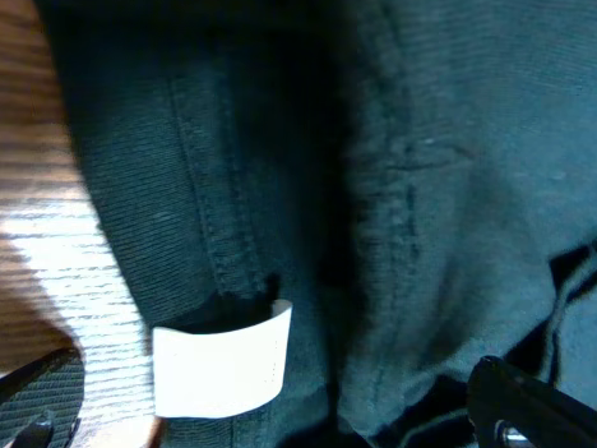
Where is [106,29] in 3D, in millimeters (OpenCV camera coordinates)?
(-31, -31, 64)

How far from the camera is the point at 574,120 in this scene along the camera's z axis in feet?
0.376

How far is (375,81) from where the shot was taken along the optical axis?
83 millimetres

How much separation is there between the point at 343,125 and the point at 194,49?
33mm

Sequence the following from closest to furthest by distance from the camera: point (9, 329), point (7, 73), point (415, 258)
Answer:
point (7, 73)
point (9, 329)
point (415, 258)

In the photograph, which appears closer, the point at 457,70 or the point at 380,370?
the point at 457,70

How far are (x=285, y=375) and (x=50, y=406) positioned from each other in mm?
59

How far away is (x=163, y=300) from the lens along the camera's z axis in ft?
0.303

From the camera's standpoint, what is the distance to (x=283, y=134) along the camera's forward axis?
0.284 feet

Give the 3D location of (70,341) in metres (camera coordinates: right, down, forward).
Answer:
(-0.051, 0.026, 0.089)

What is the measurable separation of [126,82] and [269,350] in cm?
6.8

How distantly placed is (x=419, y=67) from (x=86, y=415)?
114 millimetres

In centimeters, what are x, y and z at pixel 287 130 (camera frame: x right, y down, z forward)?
(-0.2, -1.9, 8.6)

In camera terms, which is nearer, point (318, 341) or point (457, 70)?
point (457, 70)

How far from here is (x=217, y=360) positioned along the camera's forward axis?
3.89 inches

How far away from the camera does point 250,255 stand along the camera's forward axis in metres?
0.094

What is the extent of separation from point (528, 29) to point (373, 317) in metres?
0.077

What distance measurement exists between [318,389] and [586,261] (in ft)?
0.332

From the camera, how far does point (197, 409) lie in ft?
0.345

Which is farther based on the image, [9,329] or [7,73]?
[9,329]

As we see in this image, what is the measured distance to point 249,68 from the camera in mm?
77

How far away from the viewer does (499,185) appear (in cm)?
11.3

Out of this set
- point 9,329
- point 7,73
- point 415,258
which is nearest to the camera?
point 7,73
